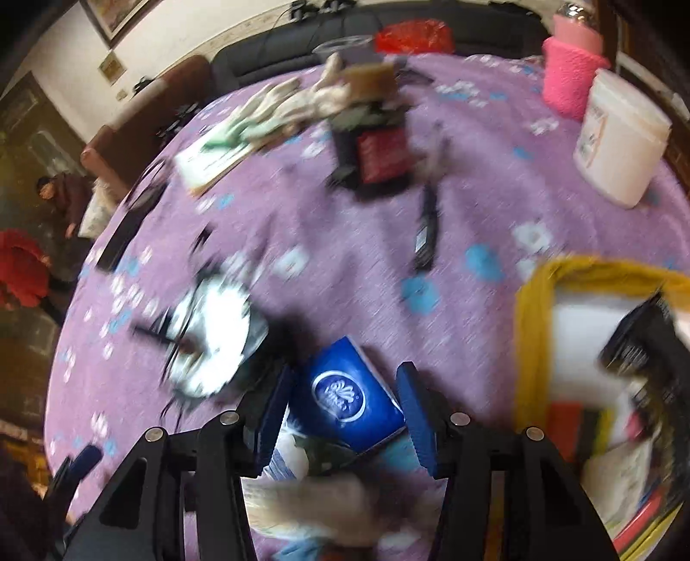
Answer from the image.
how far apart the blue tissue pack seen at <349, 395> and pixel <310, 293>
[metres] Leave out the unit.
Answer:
0.072
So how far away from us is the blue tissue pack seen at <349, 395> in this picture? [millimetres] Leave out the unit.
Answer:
112
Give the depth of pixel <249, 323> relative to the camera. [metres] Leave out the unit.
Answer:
0.107
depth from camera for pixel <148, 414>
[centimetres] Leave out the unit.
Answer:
15.9
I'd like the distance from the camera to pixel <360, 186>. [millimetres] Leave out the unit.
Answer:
166
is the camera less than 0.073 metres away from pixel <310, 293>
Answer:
nope
